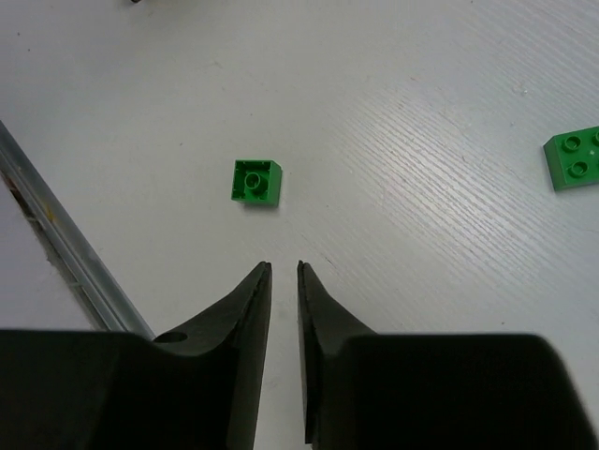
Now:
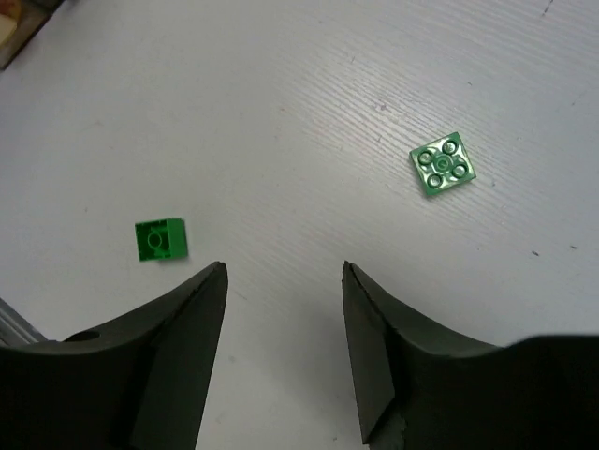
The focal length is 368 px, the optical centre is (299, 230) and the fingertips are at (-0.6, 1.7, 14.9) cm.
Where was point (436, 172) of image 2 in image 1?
[582, 161]
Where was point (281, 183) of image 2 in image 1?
[395, 151]
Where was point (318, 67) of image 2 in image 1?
[464, 41]
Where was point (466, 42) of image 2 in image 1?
out of view
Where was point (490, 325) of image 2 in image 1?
out of view
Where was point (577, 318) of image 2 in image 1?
out of view
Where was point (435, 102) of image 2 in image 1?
[582, 97]
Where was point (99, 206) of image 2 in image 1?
[197, 142]
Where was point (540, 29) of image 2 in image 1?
out of view
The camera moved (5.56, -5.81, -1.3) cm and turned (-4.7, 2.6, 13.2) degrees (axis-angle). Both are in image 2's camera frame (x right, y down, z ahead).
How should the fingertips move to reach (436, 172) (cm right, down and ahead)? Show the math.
Match in image 1: (582, 161)
Lens distortion: small
Corrected for the turn = (582, 161) rotated by (4.7, -2.6, -13.2) degrees = (537, 71)
Shift in x = 537 - 436 = 101 px
Pixels from centre = 537 - 299 = 238 px
Depth = (focal length × move right - pixels from centre × move ahead) / shift = (368 × 5.56 - 238 × (-1.3)) / 101 = (2046.08 - (-309.4)) / 101 = 2355.48 / 101 = 23.3 cm
Right of the camera = (x - centre x) × depth / focal length = (436 - 299) × 23.3 / 368 = 8.7 cm
Down from the camera = (y - centre y) × depth / focal length = (172 - 230) × 23.3 / 368 = -3.7 cm
From the fingertips = (right, down, depth) - fingertips = (8.7, -3.7, 23.3) - (-0.6, 1.7, 14.9) = (9.3, -5.4, 8.4) cm
Between the fingers? no
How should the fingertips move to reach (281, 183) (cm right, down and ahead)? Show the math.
Match in image 1: (395, 151)
Lens distortion: small
Corrected for the turn = (395, 151) rotated by (4.7, -2.6, -13.2) degrees = (355, 102)
Shift in y = 102 - 183 = -81 px
Pixels from centre = 102 - 230 = -128 px
Depth = (focal length × move down - pixels from centre × move ahead) / shift = (368 × (-5.81) - (-128) × (-1.3)) / (-81) = (-2138.08 - 166.4) / (-81) = -2304.48 / (-81) = 28.5 cm
Right of the camera = (x - centre x) × depth / focal length = (281 - 299) × 28.5 / 368 = -1.4 cm
Down from the camera = (y - centre y) × depth / focal length = (183 - 230) × 28.5 / 368 = -3.6 cm
From the fingertips = (right, down, depth) - fingertips = (-1.4, -3.6, 28.5) - (-0.6, 1.7, 14.9) = (-0.8, -5.3, 13.6) cm
Between the fingers? no
